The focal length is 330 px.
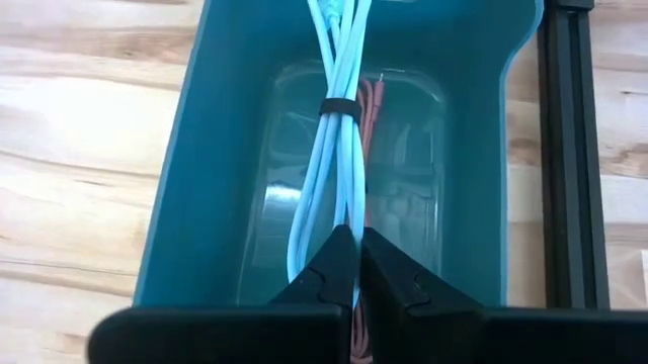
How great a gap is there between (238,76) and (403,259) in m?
0.14

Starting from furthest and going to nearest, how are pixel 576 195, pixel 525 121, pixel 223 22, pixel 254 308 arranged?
1. pixel 525 121
2. pixel 576 195
3. pixel 223 22
4. pixel 254 308

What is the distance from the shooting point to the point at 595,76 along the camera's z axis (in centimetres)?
21.8

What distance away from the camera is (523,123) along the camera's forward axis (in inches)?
8.30

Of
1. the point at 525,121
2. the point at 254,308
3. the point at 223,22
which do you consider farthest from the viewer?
the point at 525,121

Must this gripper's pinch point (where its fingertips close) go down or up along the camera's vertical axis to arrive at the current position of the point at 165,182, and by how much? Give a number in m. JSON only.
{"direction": "up", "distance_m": 0.019}

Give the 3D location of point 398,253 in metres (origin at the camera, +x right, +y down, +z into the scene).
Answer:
(0.019, 0.017, 0.084)

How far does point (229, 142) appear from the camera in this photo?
173 millimetres

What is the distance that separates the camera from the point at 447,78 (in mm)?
204

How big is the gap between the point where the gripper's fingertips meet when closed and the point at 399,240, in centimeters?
9.1

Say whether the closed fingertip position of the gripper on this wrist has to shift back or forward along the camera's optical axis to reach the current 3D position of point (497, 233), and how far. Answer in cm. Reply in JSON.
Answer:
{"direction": "forward", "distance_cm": 3.8}

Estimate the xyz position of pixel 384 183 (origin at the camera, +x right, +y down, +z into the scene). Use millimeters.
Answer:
(36, -1, 200)

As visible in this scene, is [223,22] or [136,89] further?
[136,89]

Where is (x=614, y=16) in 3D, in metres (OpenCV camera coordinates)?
(0.202, -0.117, 0.229)

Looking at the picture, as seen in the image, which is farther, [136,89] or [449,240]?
[136,89]

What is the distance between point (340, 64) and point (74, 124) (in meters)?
0.20

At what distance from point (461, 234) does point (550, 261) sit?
2.26 inches

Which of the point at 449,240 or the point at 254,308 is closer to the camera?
the point at 254,308

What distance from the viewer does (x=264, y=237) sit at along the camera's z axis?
192 mm

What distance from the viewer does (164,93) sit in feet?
0.71

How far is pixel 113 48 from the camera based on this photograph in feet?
0.74

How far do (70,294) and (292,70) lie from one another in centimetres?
18.8

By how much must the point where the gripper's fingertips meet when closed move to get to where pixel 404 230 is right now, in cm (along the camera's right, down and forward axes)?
(3.6, 0.8, 8.5)

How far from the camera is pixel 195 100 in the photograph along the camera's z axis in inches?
5.38

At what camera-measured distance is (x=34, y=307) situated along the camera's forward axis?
0.18m

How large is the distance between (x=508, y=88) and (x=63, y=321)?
11.97 inches

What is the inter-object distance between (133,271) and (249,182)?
8.4cm
